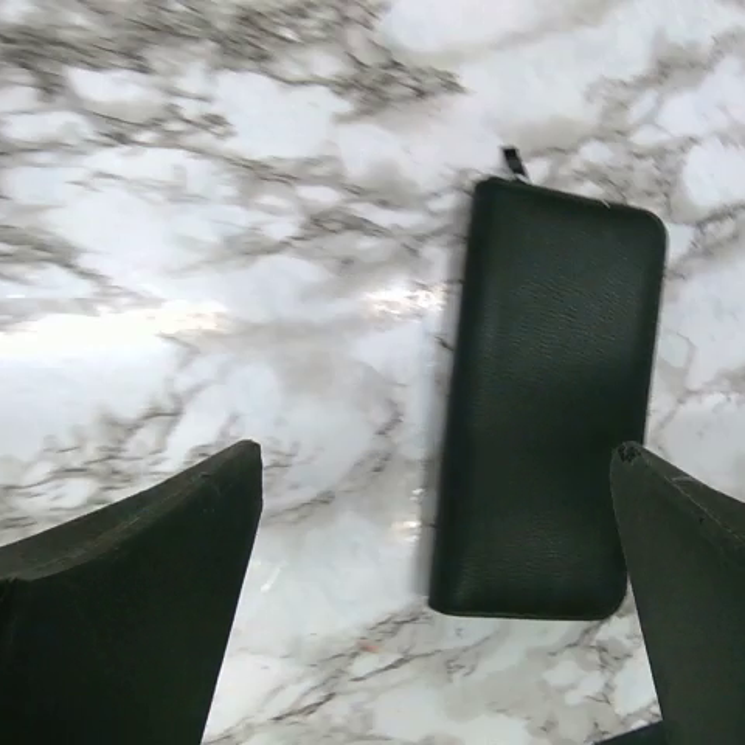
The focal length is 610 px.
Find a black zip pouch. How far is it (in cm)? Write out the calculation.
Position in the image: (564, 267)
Edges: (522, 616), (572, 195)
Apparent size = sqrt((572 - 522)^2 + (616 - 195)^2) = 424 px
Physical size ≈ 21.8 cm
Distance from the camera = focal length * physical size / apparent size = 610 * 21.8 / 424 = 31.4 cm
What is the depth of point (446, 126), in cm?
32.0
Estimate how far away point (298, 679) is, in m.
0.30
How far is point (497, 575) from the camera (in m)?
0.30
